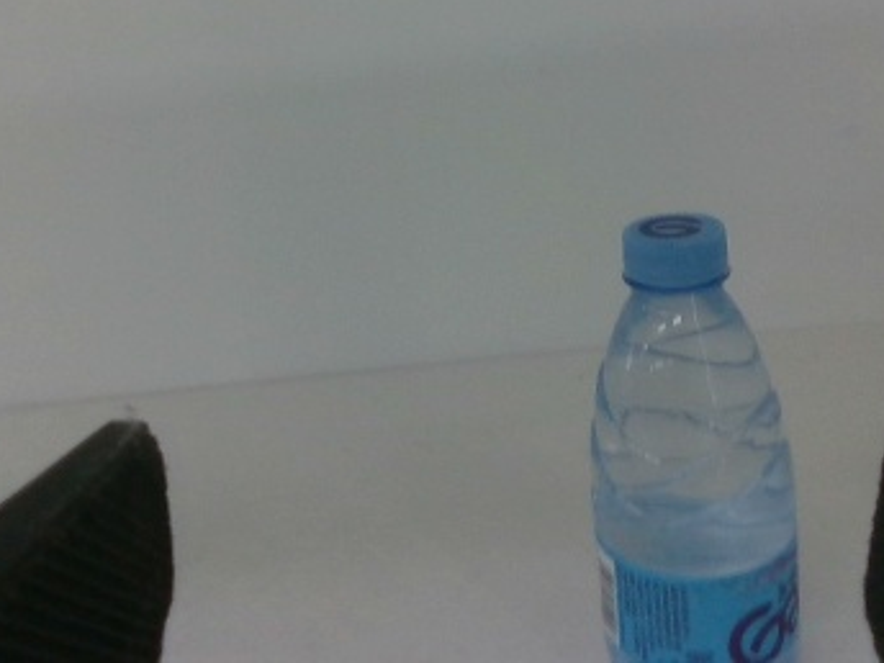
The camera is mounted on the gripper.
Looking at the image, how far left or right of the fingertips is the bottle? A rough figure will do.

7 cm to the right

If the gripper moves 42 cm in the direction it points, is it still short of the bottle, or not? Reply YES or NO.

NO

